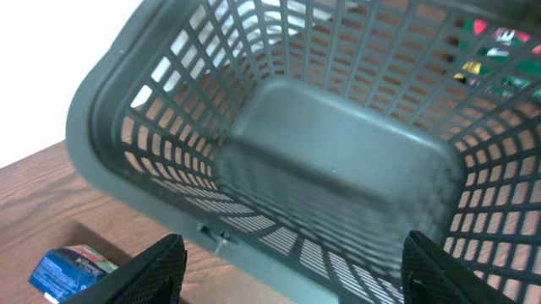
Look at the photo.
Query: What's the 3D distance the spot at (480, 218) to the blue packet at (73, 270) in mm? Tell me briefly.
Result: roughly 548 mm
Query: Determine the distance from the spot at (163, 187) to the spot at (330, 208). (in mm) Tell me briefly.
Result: The distance is about 274 mm.
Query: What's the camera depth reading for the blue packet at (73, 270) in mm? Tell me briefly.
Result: Roughly 386 mm from the viewpoint.
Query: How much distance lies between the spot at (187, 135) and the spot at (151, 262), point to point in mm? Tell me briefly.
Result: Estimated: 293 mm.
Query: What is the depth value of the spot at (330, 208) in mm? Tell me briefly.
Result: Roughly 418 mm from the viewpoint.
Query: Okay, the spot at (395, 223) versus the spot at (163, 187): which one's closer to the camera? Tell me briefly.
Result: The spot at (163, 187) is nearer.
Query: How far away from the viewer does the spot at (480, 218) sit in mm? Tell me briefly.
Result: It's 333 mm away.
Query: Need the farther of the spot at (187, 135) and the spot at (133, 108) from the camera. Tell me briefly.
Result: the spot at (187, 135)
